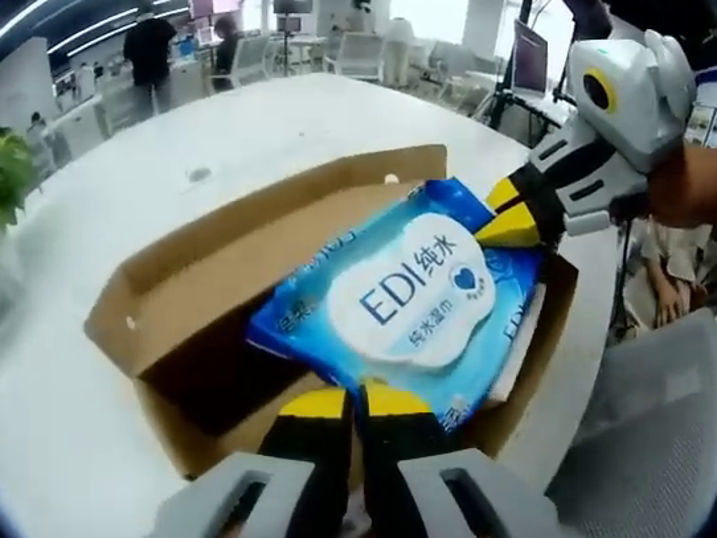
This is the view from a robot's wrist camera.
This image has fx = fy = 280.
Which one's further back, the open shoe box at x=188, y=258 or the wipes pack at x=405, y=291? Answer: The open shoe box
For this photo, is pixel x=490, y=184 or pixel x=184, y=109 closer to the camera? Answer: Pixel x=490, y=184
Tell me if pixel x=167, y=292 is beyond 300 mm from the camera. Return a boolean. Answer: False
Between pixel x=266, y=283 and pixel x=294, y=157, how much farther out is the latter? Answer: 265 mm
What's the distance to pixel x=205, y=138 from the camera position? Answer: 487 mm
